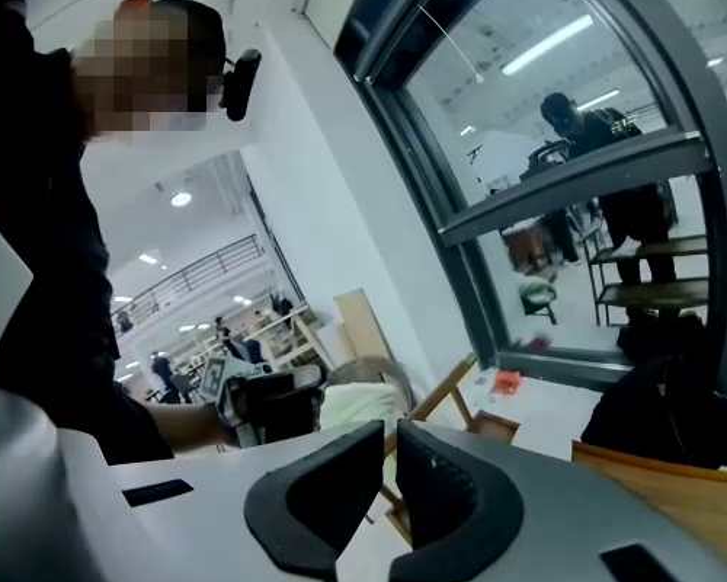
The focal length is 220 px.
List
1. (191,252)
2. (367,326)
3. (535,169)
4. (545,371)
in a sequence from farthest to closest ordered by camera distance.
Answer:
1. (191,252)
2. (367,326)
3. (545,371)
4. (535,169)

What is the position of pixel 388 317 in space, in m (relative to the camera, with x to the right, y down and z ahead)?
(0.113, 0.119, 0.966)

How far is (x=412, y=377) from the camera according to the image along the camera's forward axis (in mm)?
1023

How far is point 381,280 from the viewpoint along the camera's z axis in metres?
0.87

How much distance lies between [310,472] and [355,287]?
43.54 inches

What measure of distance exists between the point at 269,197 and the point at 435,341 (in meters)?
2.17

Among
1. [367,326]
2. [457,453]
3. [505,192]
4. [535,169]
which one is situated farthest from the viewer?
[367,326]

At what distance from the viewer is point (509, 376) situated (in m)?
0.78

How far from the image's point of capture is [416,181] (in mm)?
836

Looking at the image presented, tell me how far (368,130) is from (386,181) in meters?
0.25

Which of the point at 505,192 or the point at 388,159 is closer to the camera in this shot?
the point at 505,192

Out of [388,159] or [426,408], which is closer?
[426,408]

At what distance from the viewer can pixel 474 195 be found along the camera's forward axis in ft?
2.99

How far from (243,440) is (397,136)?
1.05 m

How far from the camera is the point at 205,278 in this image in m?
5.83

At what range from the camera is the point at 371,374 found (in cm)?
107.1

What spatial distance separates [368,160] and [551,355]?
3.573ft

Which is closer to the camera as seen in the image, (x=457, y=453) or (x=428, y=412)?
(x=457, y=453)

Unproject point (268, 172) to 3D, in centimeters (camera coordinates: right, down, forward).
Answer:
(-84.5, -104.6, 178.6)

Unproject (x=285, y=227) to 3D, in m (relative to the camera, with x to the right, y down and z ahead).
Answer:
(-0.753, -0.615, 2.075)

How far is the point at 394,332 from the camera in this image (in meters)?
0.98

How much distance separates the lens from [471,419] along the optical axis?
1.283 ft

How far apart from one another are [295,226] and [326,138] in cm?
101.9
